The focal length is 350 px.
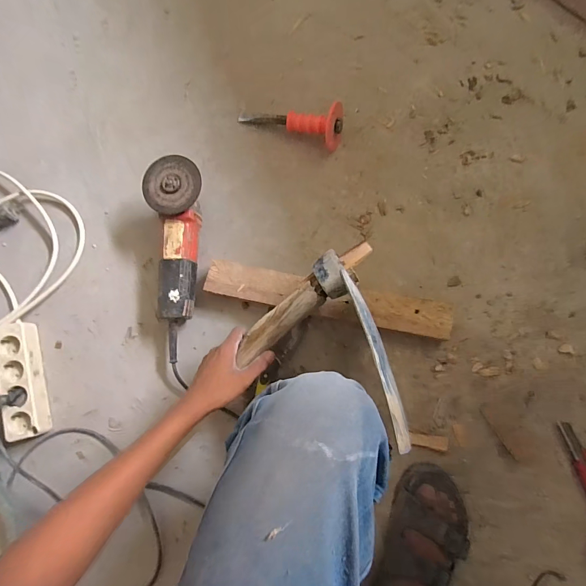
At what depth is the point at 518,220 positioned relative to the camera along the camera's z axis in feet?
2.025

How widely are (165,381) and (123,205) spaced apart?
342mm

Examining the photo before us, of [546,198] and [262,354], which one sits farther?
[546,198]

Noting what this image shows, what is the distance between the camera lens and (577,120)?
0.631 m

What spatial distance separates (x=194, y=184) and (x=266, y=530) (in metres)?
0.505

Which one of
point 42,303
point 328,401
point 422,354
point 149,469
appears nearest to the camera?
point 328,401

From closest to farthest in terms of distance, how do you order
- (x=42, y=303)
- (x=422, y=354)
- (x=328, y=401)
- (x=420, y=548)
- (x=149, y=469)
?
(x=328, y=401)
(x=149, y=469)
(x=420, y=548)
(x=422, y=354)
(x=42, y=303)

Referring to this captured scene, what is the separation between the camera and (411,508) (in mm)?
530

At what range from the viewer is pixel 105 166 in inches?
27.59

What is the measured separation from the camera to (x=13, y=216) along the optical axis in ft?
2.271

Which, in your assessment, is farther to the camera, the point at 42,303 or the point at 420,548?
the point at 42,303

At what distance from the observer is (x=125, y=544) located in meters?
0.567

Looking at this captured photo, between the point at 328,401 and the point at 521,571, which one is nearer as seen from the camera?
the point at 328,401

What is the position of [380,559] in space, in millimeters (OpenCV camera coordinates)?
(136, 415, 542)

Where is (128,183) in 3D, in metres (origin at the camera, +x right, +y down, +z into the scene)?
(-0.316, -0.208, 0.681)

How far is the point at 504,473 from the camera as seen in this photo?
55.3 cm

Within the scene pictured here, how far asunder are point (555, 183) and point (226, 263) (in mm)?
580

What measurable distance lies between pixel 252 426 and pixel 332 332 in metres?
0.295

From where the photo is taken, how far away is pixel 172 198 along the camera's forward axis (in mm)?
586

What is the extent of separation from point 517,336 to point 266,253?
0.448 metres

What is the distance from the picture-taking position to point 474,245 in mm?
619

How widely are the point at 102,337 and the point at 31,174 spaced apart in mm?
371

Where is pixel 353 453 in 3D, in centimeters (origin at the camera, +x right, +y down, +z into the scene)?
(5.0, 13.5, 29.3)
